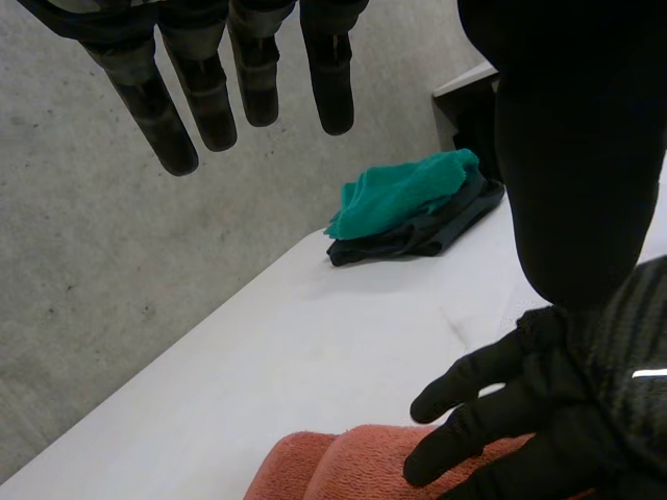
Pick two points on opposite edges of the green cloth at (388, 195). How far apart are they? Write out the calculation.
Physical size ≈ 22.8 cm
Opposite edges: (337, 212), (477, 166)
Size in pixels = √((477 - 337)² + (212 - 166)²) = 147 px
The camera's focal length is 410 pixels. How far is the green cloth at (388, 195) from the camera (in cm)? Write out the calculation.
Distance from the camera = focal length · physical size / size in pixels = 410 · 22.8 / 147 = 63.6 cm
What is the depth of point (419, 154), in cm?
151.9
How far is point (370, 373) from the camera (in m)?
0.389
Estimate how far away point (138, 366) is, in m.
0.651
